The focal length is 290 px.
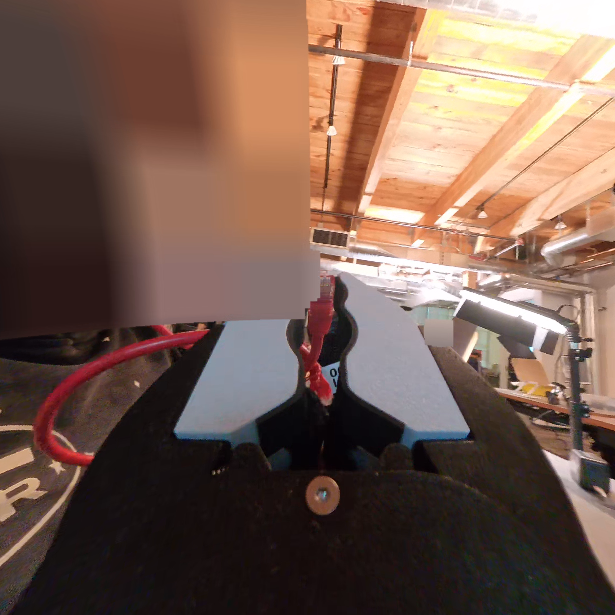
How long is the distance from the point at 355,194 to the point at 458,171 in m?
1.560

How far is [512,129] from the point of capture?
2.709m

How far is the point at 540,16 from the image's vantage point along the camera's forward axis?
1317 mm

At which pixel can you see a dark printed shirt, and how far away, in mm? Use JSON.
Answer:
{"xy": [10, 436], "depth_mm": 169}

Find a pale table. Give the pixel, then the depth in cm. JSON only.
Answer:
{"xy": [613, 548], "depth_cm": 38.3}

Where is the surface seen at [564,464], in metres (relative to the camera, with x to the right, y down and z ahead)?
(0.640, 0.389, 0.705)

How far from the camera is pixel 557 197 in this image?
3578mm

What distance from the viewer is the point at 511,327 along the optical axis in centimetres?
83.6

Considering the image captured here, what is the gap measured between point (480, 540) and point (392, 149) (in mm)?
4181

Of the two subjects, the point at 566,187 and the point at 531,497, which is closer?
the point at 531,497

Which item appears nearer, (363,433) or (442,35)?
(363,433)

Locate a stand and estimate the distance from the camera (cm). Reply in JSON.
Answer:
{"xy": [508, 320], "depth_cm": 84.3}

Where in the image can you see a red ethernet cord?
[319, 327]

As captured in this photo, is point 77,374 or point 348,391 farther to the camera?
point 77,374

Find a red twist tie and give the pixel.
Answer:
(315, 376)

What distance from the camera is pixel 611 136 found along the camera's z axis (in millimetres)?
2762

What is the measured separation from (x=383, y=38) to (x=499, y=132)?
1.607m

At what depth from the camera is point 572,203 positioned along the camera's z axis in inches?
133.91

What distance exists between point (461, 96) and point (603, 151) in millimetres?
1842

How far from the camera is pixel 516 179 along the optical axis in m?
3.662

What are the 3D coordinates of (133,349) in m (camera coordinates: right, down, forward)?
(-0.063, 0.015, 0.111)

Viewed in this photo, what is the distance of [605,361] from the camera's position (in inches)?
178.09
